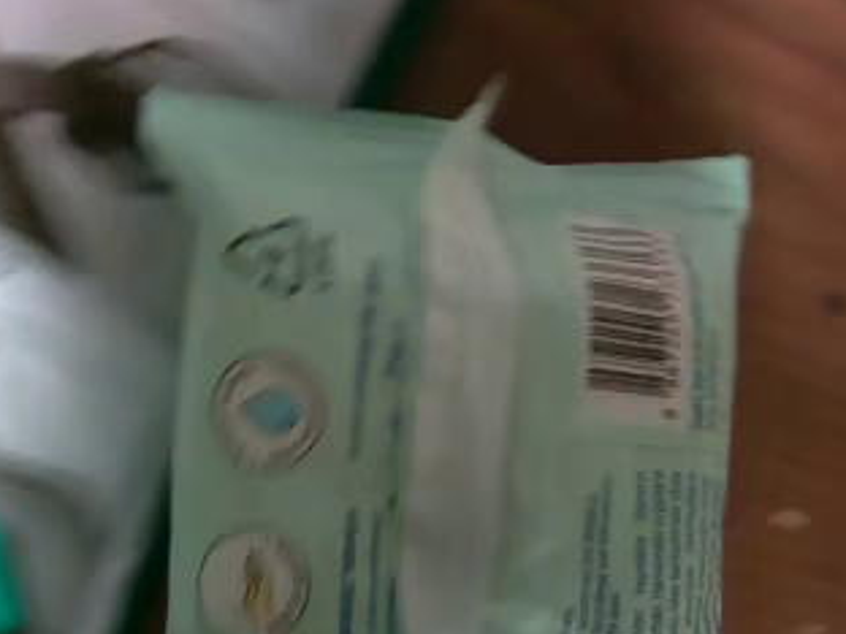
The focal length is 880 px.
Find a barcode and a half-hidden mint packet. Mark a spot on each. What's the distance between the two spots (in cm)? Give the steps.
Barcode: pixel (633, 266), depth ≈ 10.6 cm
Half-hidden mint packet: pixel (459, 383), depth ≈ 9.5 cm
Difference in the image plane ≈ 2.6 cm
Depth difference = 10.6 − 9.5 = 1.1 cm
Straight-line distance = √(difference in the image plane² + depth difference²) = √(2.6² + 1.1²) = 2.8 cm
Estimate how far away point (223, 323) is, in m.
0.092
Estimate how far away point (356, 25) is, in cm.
12.2
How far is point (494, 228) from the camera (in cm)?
10.0
